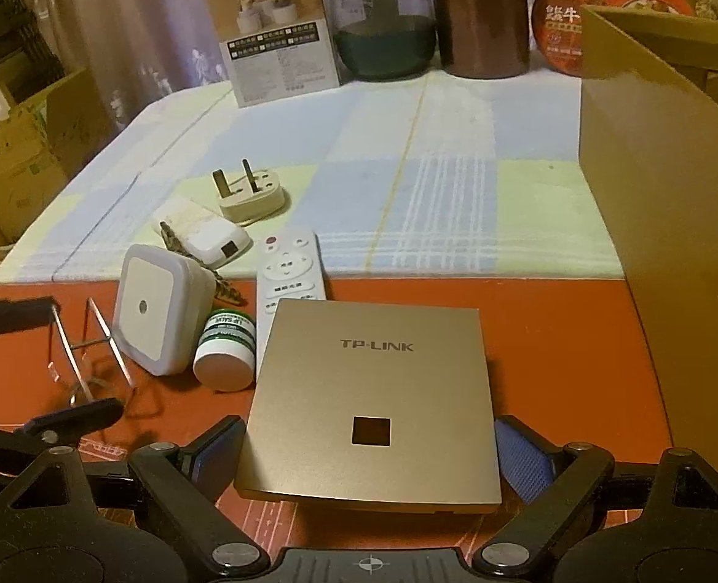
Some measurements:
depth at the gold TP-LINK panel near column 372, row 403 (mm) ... 138
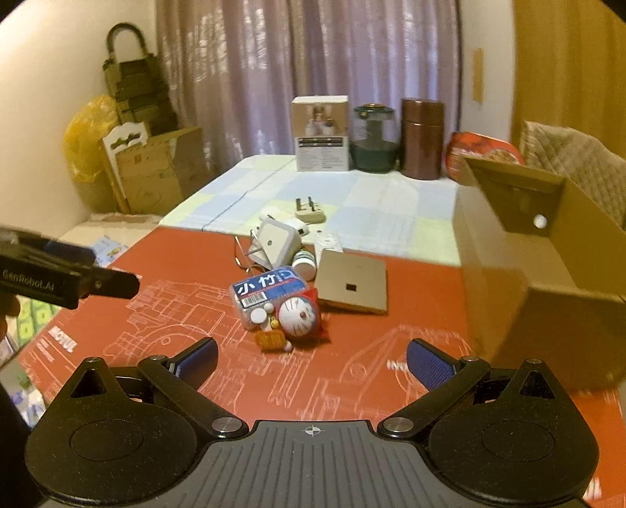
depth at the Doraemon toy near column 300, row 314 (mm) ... 283
